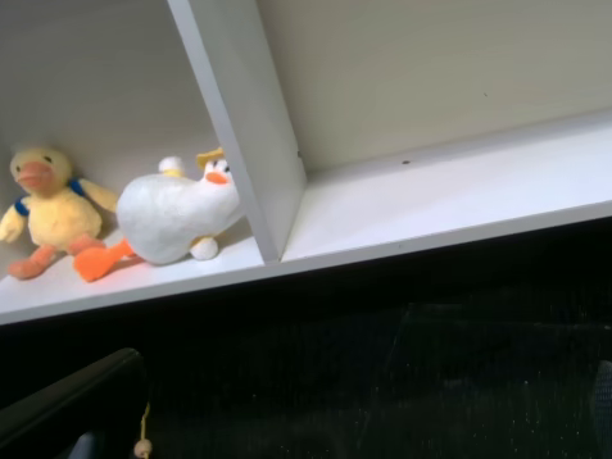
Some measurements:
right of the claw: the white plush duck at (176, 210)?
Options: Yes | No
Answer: No
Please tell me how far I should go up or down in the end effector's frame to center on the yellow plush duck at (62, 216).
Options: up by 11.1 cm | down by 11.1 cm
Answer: down by 11.1 cm
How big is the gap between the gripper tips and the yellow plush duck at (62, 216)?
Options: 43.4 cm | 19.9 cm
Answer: 43.4 cm
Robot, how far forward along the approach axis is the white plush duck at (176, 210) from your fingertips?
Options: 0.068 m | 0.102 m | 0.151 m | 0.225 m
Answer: 0.225 m
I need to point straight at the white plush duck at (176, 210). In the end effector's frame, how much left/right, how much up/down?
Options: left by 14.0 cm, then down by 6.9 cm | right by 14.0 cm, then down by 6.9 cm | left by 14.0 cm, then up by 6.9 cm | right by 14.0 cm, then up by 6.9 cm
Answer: left by 14.0 cm, then down by 6.9 cm
